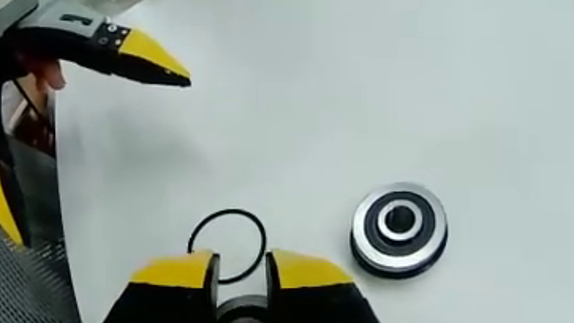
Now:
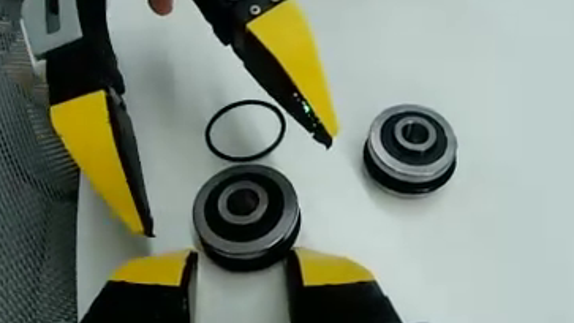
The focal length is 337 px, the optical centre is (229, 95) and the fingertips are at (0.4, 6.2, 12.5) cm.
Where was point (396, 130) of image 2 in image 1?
[379, 220]
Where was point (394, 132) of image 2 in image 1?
[378, 222]
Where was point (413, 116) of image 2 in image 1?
[396, 199]
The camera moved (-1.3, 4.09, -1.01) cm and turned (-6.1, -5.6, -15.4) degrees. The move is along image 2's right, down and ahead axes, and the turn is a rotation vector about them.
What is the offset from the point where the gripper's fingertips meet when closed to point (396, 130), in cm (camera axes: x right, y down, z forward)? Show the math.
Match in image 1: (379, 220)
Lens distortion: too large to triangulate
Estimated depth ~ 13.2 cm
Right of the camera ~ 7.2 cm
Down from the camera ~ 1.5 cm
From the fingertips = (right, down, depth) - fingertips = (7.2, 1.5, 13.2) - (0.4, 6.2, 12.5) = (6.8, -4.7, 0.7) cm
Between the fingers? no
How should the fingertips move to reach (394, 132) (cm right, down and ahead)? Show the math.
Match in image 1: (378, 222)
Lens distortion: too large to triangulate
Estimated depth ~ 13.2 cm
Right of the camera ~ 7.1 cm
Down from the camera ~ 1.6 cm
From the fingertips = (right, down, depth) - fingertips = (7.1, 1.6, 13.2) - (0.4, 6.2, 12.5) = (6.7, -4.6, 0.7) cm
Between the fingers? no
